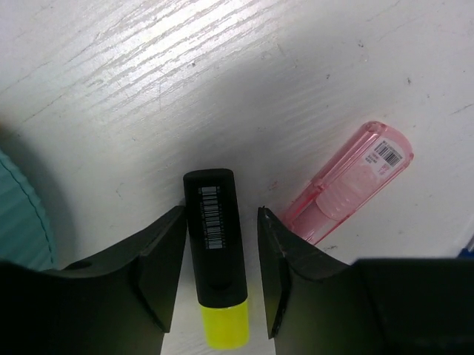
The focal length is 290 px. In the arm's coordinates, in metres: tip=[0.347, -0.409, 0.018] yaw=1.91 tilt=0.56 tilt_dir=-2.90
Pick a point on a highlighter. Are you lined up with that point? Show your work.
Highlighter: pixel (213, 244)
Where the gripper would land: (220, 213)
Offset right in the picture: about -0.004 m
Offset up in the picture: about -0.011 m
Picture right, in the arm's axes = (cos(yaw), sin(yaw)) = (cos(1.91), sin(1.91)) = (-0.333, 0.943)
Picture up, in the arm's axes = (-sin(yaw), cos(yaw)) = (-0.943, -0.333)
Move = offset right * picture right + offset up * picture up = -0.004 * (-0.333, 0.943) + (-0.011) * (-0.943, -0.333) = (0.012, 0.000) m
Goal = tip + move = (0.347, -0.409) + (0.012, 0.000) = (0.359, -0.409) m
Length of the move = sqrt(0.012^2 + 0.000^2) = 0.012 m
Lined up (within 0.02 m)? 0.012 < 0.02, so yes
